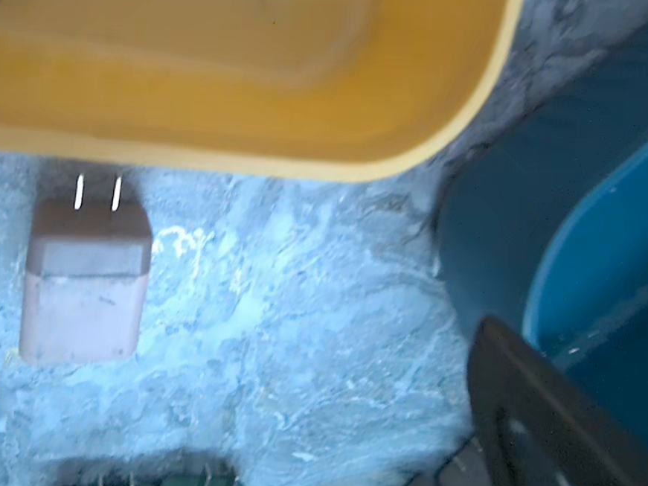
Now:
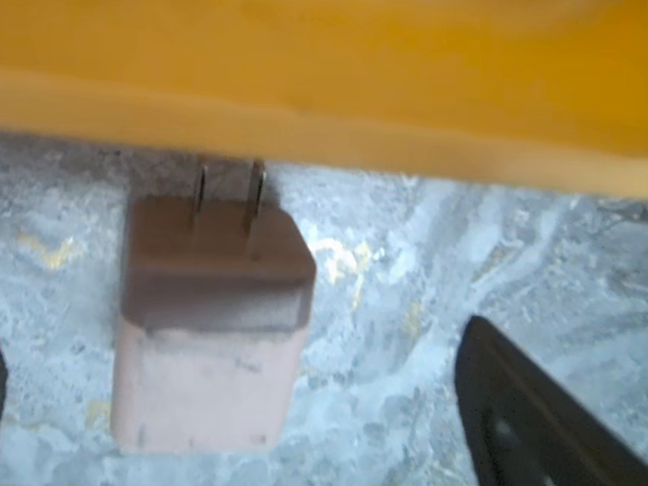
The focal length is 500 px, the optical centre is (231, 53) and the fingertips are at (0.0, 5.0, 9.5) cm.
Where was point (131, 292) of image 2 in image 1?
[32, 257]
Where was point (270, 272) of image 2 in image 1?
[121, 238]
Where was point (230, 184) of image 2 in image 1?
[104, 189]
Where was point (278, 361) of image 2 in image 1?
[128, 297]
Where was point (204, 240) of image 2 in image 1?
[81, 222]
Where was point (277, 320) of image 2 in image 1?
[126, 269]
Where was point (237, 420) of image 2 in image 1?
[102, 338]
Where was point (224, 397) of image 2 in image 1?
[93, 322]
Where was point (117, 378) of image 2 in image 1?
[24, 316]
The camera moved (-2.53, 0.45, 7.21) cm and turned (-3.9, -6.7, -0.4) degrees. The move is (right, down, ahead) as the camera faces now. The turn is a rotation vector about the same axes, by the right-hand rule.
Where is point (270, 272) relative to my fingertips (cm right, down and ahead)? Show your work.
In image 1: (121, 238)
Lens distortion: small
Without the rotation = (121, 238) rotated by (3.9, 6.7, 0.4) degrees = (182, 197)
Parallax in x = 182 − 270 = -88 px
Pixels from centre = 182 − 231 = -49 px
Depth = (focal length × move right − pixels from centre × move ahead) ÷ parallax = (500 × (-2.53) − (-49) × 7.21) ÷ (-88) = (-1265 − (-353.29)) ÷ (-88) = -911.71 ÷ (-88) = 10.4 cm
Right of the camera ≈ 0.8 cm
Down from the camera ≈ 4.2 cm
From the fingertips = (right, down, depth) − fingertips = (0.8, 4.2, 10.4) − (0.0, 5.0, 9.5) = (0.8, -0.8, 0.9) cm
Between the fingers? maybe
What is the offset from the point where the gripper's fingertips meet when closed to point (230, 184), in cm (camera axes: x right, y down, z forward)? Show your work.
In image 1: (104, 189)
Lens distortion: small
Without the rotation = (104, 189) rotated by (3.9, 6.7, 0.4) degrees = (165, 150)
Parallax in x = 165 − 230 = -65 px
Pixels from centre = 165 − 231 = -66 px
Depth = (focal length × move right − pixels from centre × move ahead) ÷ parallax = (500 × (-2.53) − (-66) × 7.21) ÷ (-65) = (-1265 − (-475.86)) ÷ (-65) = -789.14 ÷ (-65) = 12.1 cm
Right of the camera ≈ 0.0 cm
Down from the camera ≈ 2.9 cm
From the fingertips = (right, down, depth) − fingertips = (0.0, 2.9, 12.1) − (0.0, 5.0, 9.5) = (0.0, -2.1, 2.6) cm
Between the fingers? no
